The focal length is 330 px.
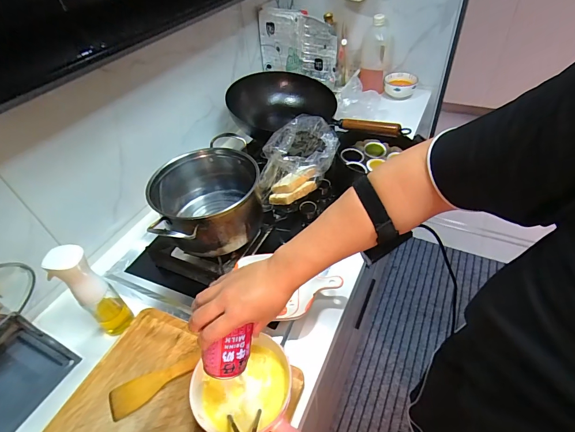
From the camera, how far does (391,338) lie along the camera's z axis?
56.53 inches

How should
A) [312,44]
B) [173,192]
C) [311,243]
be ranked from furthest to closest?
1. [312,44]
2. [173,192]
3. [311,243]

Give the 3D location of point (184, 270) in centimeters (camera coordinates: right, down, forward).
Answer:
(-22.8, 12.1, 75.0)

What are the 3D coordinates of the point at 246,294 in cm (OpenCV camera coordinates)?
(-4.8, 9.2, 39.3)

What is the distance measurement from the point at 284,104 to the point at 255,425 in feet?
2.962

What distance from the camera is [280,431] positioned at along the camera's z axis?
465mm

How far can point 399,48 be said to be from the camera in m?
1.288

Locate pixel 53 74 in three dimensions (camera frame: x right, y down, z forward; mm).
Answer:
(-369, -224, 540)

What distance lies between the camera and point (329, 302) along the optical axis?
0.679 meters

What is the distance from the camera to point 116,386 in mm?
572

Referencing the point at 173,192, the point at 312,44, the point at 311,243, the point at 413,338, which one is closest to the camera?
the point at 311,243

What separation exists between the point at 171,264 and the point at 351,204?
1.710ft

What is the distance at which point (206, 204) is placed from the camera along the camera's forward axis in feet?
2.707

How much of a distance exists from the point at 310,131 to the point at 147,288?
0.534 m

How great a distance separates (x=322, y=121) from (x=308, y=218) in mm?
242

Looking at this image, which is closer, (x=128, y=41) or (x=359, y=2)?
(x=128, y=41)

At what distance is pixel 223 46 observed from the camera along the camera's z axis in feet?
3.404

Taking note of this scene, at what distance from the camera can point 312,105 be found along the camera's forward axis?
109.4cm

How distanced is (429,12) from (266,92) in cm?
70.4

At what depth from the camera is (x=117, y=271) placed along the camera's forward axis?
2.606ft

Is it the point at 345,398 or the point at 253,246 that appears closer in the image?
the point at 253,246

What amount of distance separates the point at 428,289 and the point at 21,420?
1.519m
